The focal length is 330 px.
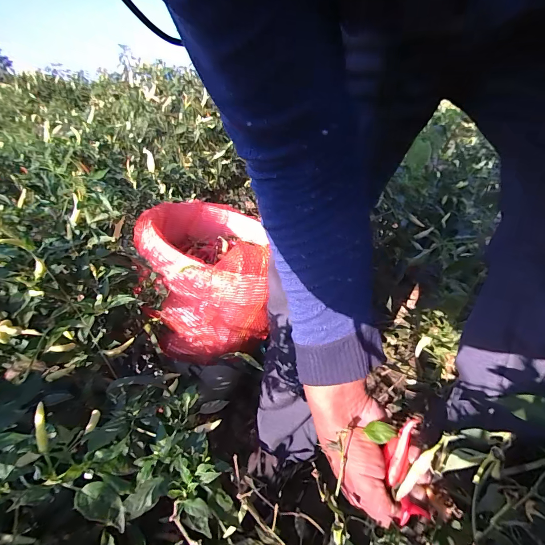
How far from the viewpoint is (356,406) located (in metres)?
0.325

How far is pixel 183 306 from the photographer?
57.3cm

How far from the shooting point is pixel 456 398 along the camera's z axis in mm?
457

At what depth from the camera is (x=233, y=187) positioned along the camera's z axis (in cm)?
116.1

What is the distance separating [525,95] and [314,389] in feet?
1.136

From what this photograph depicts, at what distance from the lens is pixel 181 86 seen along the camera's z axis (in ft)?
3.907

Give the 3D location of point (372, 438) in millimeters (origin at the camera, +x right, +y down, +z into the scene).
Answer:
(95, 158, 314)

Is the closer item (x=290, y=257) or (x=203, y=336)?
(x=290, y=257)

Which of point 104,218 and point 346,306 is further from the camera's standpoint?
point 104,218

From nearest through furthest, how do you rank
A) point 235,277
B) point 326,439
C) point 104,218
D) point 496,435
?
point 496,435 < point 326,439 < point 235,277 < point 104,218

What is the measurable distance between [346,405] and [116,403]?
0.301 m

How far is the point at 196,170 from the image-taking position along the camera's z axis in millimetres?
1006

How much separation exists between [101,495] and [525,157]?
0.465 metres

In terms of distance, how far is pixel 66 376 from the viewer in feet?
1.439

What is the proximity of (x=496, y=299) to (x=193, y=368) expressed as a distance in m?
0.514

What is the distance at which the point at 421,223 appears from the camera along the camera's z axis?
77.9 cm

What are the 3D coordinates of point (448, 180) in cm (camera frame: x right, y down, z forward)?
(48.6, -25.6, 91.4)

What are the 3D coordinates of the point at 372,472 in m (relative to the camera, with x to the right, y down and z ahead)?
(0.092, 0.184, 0.302)

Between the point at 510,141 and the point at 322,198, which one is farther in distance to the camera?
the point at 510,141

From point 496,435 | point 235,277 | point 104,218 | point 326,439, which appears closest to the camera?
point 496,435

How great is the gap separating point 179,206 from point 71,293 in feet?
1.072

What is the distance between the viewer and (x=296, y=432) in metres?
0.617

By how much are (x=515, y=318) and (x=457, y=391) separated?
0.186m
